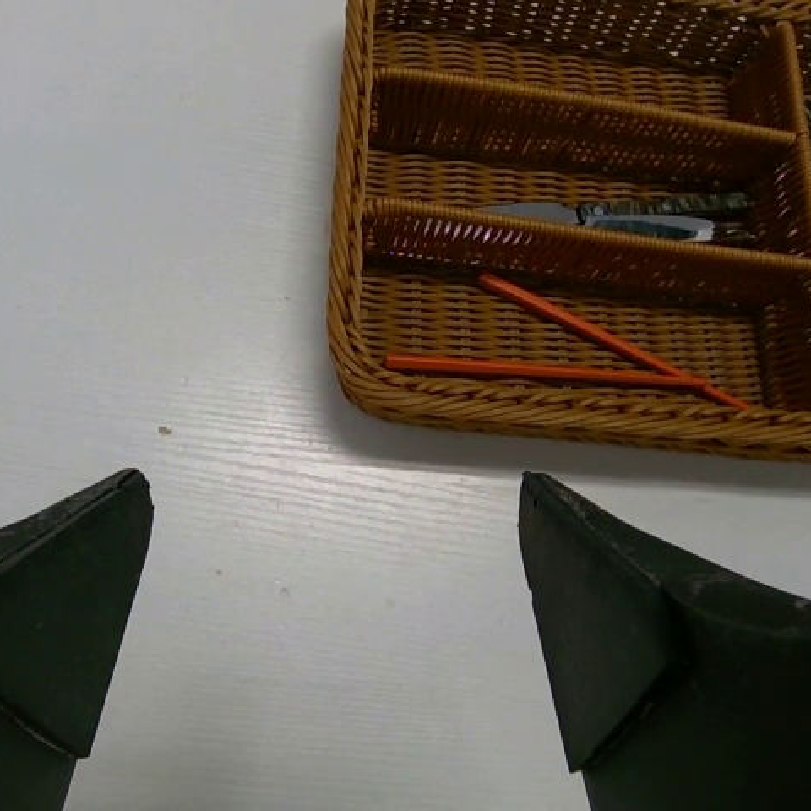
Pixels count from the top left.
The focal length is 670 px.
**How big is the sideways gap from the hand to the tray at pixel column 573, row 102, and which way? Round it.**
5 in to the right

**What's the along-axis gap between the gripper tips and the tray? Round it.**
11 in

